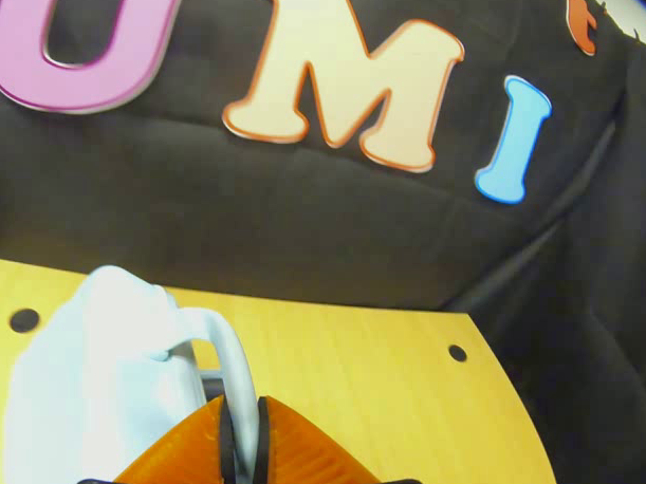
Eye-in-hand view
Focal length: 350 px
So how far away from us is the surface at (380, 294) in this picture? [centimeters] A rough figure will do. 72 cm or so.
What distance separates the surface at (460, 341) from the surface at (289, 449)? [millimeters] Just about 735 mm.
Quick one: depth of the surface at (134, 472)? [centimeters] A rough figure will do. Somewhere near 6 cm.
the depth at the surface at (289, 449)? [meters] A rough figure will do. Close to 0.09 m.
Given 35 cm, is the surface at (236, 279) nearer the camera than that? No
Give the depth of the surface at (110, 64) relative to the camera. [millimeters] Maybe 288 mm.
